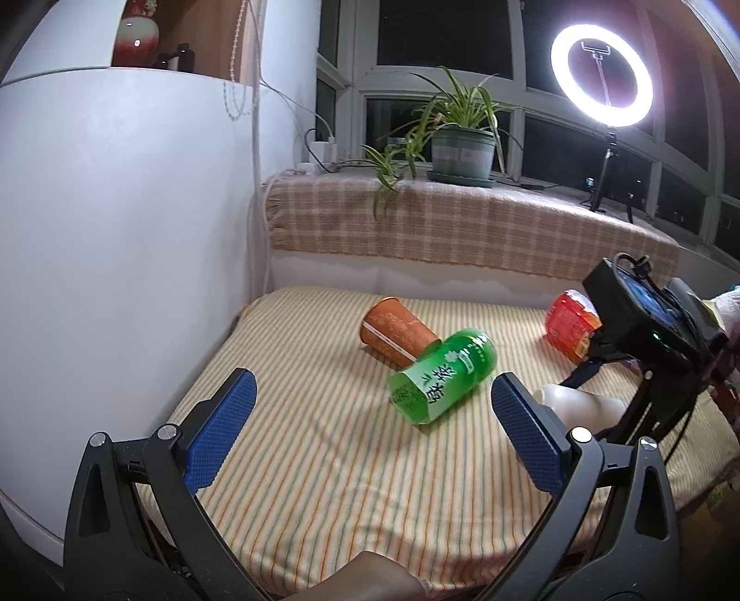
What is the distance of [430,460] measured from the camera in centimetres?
22.3

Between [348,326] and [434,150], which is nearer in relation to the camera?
[348,326]

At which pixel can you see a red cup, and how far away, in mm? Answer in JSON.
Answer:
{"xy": [569, 331], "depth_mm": 327}

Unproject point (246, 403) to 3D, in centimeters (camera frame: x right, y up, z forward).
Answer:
(-4.8, -4.2, 9.6)

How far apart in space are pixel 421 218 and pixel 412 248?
54mm

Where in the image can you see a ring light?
[601, 83]

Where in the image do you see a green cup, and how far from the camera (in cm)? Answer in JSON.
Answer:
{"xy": [444, 377], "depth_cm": 25.0}

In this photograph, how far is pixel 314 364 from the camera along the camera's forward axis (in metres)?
0.339

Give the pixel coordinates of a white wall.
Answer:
(116, 231)

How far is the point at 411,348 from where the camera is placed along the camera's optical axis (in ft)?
1.002

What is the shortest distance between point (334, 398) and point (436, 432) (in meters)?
0.113

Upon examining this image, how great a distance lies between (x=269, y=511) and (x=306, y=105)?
77.7 centimetres

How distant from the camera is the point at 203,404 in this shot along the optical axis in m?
0.078

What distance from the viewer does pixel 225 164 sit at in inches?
14.79

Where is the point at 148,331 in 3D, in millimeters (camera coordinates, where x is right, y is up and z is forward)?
(-272, -47, 268)

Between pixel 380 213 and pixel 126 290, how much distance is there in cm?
39.1

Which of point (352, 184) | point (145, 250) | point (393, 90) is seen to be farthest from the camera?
point (393, 90)

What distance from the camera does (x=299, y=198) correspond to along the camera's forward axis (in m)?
0.471

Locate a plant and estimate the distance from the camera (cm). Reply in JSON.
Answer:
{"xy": [458, 139], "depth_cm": 46.4}

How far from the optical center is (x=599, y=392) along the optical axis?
0.895 ft

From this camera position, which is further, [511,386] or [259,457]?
[259,457]

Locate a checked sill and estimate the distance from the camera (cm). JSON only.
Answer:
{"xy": [463, 227], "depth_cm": 44.8}

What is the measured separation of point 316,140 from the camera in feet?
2.071
